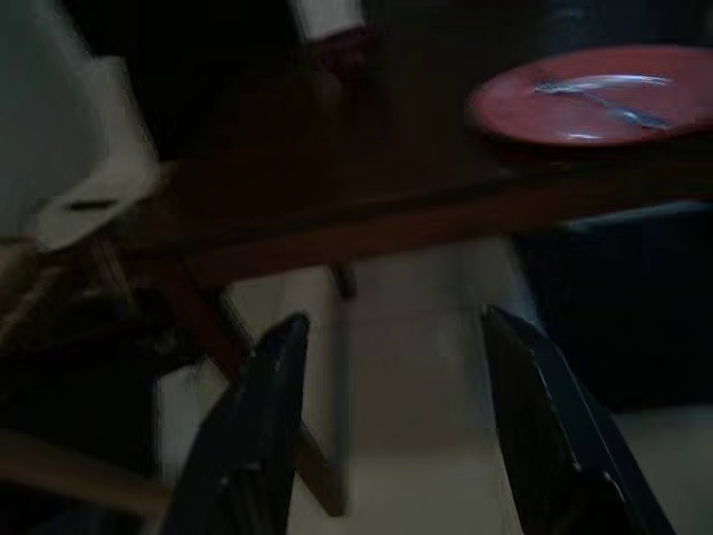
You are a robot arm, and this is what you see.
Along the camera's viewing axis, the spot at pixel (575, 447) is 0.07 meters out.
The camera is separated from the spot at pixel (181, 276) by 0.42 meters.
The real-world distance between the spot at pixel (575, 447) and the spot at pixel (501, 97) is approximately 0.36 meters.
